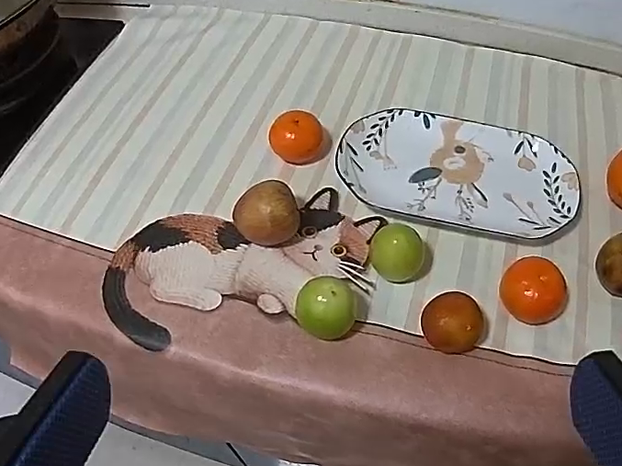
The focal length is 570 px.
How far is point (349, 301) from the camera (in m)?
0.50
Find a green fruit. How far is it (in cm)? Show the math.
Position in the image: (325, 311)
Edge pixels: (320, 339), (332, 276)
Size in pixels = sqrt((332 - 320)^2 + (339 - 276)^2) = 64 px
True size ≈ 5.8 cm
Distance from the camera = focal length * true size / size in pixels = 570 * 5.8 / 64 = 51.7 cm
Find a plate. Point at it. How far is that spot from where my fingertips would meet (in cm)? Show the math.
Where the fingertips would meet: pixel (336, 336), depth ≈ 13.1 cm
Plate: pixel (423, 165), depth ≈ 65.0 cm
Ahead = object depth - fingertip depth = 65.0 - 13.1 = 51.9 cm
Right of the fingertips ≈ 10.0 cm
Down from the fingertips ≈ -6.2 cm
Straight-line distance = sqrt(ahead^2 + right^2 + down^2) = sqrt(51.9^2 + 10.0^2 + (-6.2)^2) = 53.2 cm
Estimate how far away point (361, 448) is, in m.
0.54
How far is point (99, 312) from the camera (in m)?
0.54
